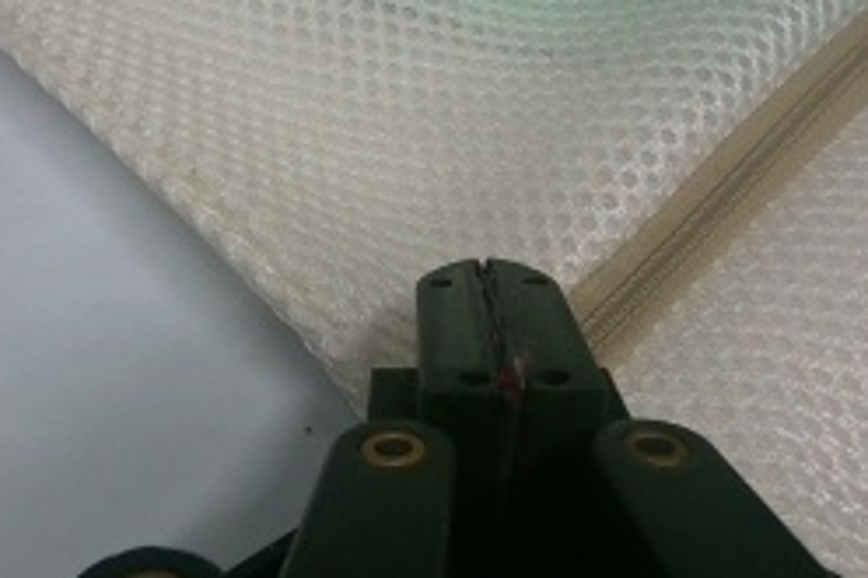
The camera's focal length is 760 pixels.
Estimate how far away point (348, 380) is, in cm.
10.0
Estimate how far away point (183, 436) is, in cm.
10.6
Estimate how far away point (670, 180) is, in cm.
11.6
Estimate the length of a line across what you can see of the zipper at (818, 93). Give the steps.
Real size ≈ 1.3 cm
Endpoints: (798, 73), (845, 121)
Apparent size = √((845 - 798)² + (121 - 73)²) = 67 px
